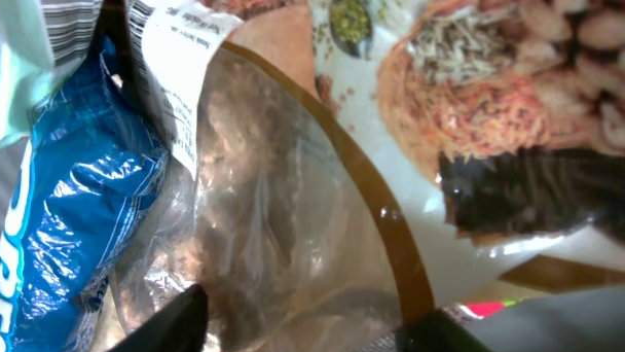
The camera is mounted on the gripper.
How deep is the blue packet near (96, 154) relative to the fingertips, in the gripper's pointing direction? 0.015 meters along the approach axis.
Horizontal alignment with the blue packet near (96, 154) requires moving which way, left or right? left
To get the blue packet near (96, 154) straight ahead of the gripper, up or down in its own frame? Move the gripper up.
